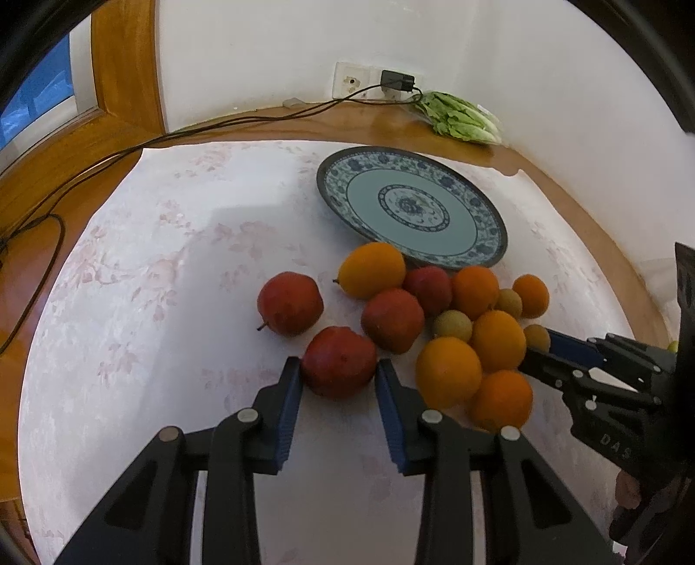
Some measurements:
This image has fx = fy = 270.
If a torch held at the camera lights two identical objects, which ends up lit more strongly, the red fruit at pixel (339, 361) or the wall socket?
the red fruit
Suppose we store range-from-camera for the small yellow fruit at pixel (452, 322) and the wall socket. Which gets the maximum of the two ranges, the wall socket or the small yellow fruit at pixel (452, 322)?
the wall socket
To put the small yellow fruit at pixel (452, 322) at the image centre by turning the camera, should the camera turn left or right?
right
Suppose the small yellow fruit at pixel (452, 322) leans over sideways onto the red fruit at pixel (339, 361). Which side of the small yellow fruit at pixel (452, 322) should be propped, left or right, camera's view?
left
